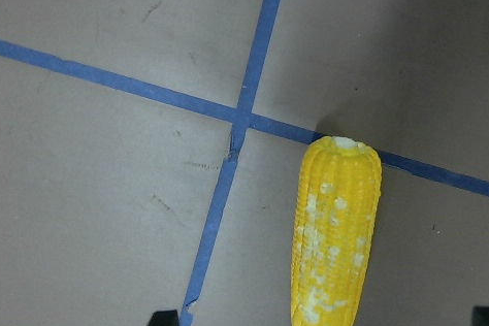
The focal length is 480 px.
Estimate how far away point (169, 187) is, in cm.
31.0
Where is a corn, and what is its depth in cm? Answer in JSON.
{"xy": [339, 171], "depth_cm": 25.6}
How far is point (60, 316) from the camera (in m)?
0.350
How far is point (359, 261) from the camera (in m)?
0.280
